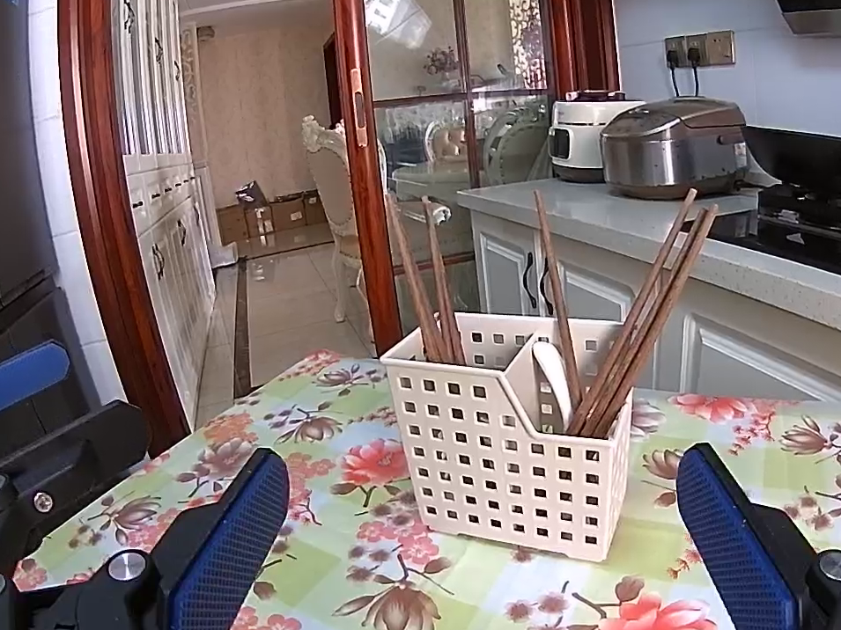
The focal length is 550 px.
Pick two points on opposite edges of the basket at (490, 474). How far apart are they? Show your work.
Actual span ≈ 16.0 cm
Edge pixels: (497, 540), (510, 316)
Span in the image = √((510 − 497)² + (540 − 316)²) = 224 px
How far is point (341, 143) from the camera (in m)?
2.30
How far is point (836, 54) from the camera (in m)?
0.90
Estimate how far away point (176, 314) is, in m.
2.02
